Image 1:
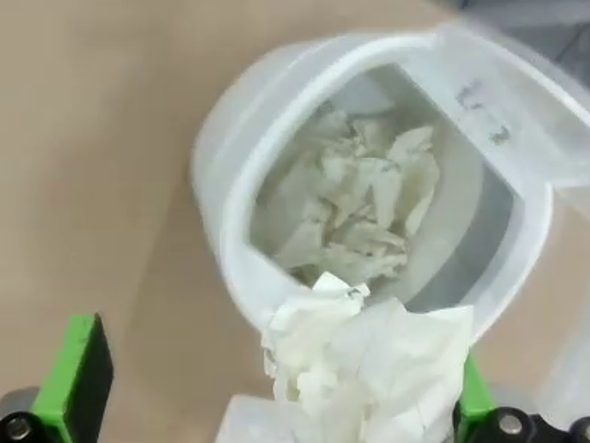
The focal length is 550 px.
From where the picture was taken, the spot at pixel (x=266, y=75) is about 280 millimeters away.
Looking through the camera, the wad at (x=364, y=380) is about 113 millimeters away.
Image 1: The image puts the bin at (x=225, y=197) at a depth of 189 millimeters.
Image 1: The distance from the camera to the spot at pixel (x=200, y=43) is 293 millimeters.
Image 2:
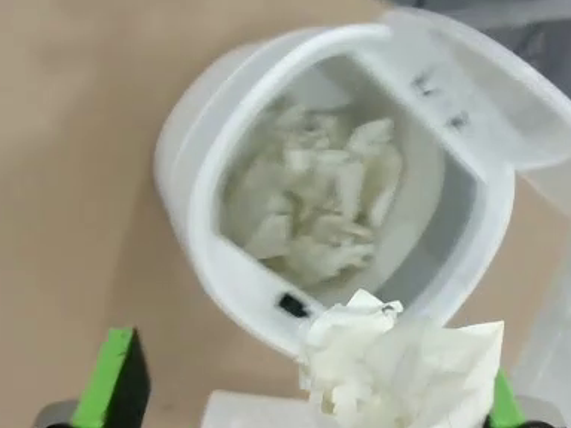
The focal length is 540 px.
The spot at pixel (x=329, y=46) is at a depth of 190 millimeters.
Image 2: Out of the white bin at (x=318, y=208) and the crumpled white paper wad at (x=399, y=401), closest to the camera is the crumpled white paper wad.
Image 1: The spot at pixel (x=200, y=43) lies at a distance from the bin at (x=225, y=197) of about 141 millimeters.
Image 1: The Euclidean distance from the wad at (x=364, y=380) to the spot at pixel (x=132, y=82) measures 232 millimeters.
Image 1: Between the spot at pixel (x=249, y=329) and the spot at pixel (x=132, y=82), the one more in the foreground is the spot at pixel (x=132, y=82).
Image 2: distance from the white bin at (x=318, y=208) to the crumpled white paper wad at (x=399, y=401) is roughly 196 millimeters
